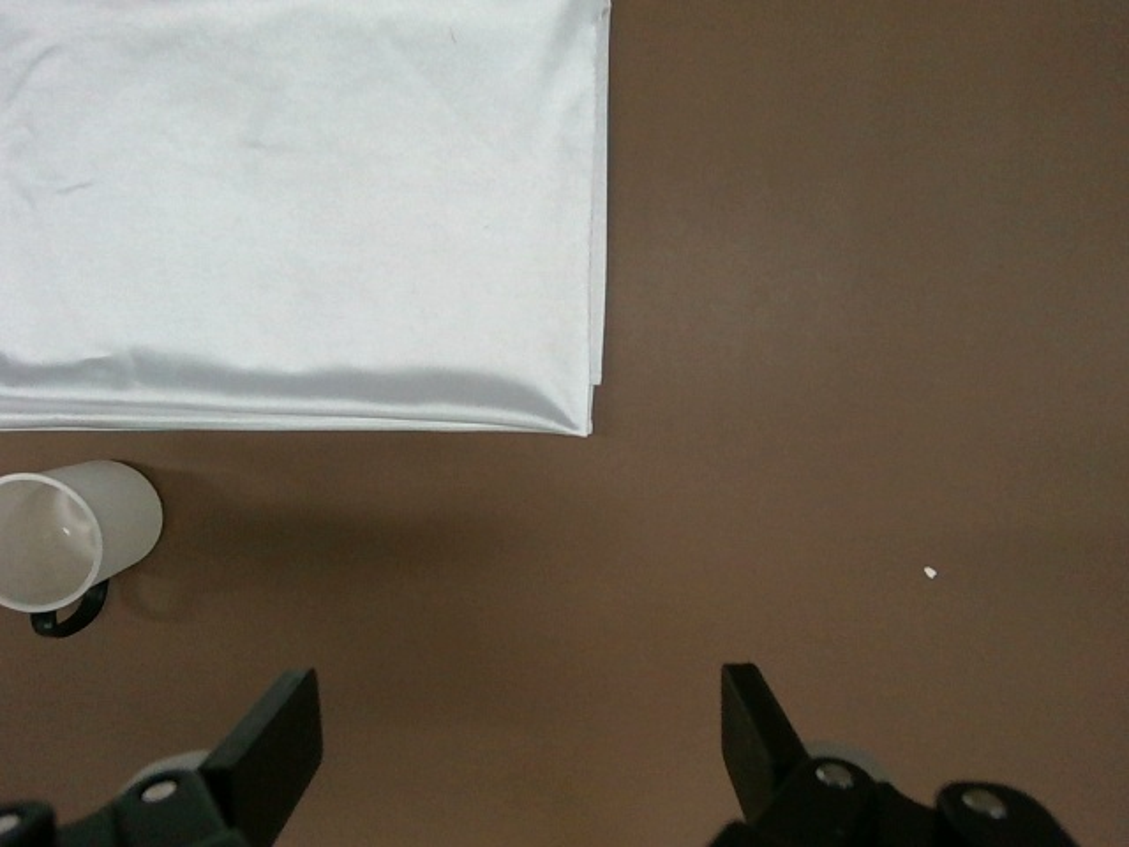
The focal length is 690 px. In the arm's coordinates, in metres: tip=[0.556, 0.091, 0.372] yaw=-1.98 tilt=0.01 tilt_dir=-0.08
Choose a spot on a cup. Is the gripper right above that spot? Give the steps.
Cup: at (112, 521)
Where the gripper would land: (552, 453)
Offset right in the image ≈ -0.306 m
Offset up in the image ≈ -0.033 m
Image right, in the arm's axes = (cos(yaw), sin(yaw)) = (cos(-1.98), sin(-1.98)) = (-0.398, -0.917)
Image up, in the arm's axes = (-sin(yaw), cos(yaw)) = (0.917, -0.398)
Move = offset right × image right + offset up × image up = -0.306 × (-0.398, -0.917) + (-0.033) × (0.917, -0.398) = (0.092, 0.294) m
New position = tip + move = (0.556, 0.091) + (0.092, 0.294) = (0.648, 0.385) m
Length of the move = √(0.092² + 0.294²) = 0.308 m
Lined up (within 0.02 m)? 0.308 ≥ 0.02, so no
